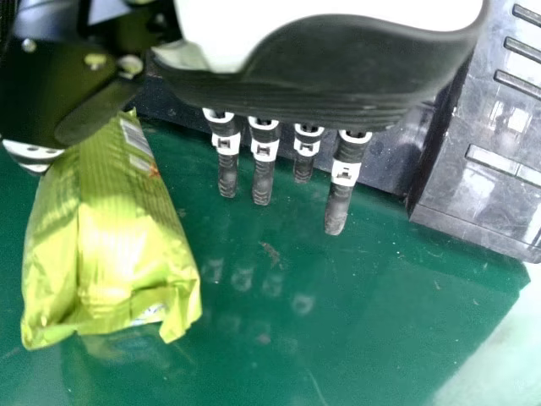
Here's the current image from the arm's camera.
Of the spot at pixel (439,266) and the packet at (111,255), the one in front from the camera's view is the packet at (111,255).
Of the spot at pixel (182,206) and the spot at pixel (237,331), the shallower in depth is the spot at pixel (237,331).
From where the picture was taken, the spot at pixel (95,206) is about 3.0 inches away.
